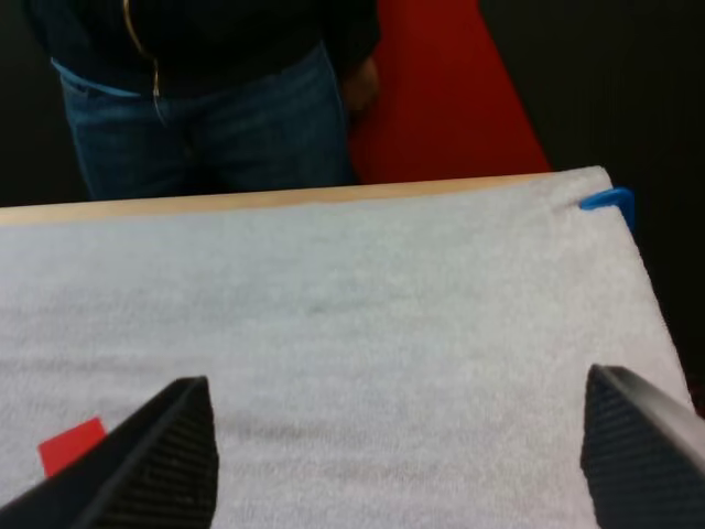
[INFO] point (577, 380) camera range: 0.505 m
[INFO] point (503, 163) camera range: 1.010 m
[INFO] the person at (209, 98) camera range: 0.812 m
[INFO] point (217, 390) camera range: 0.543 m
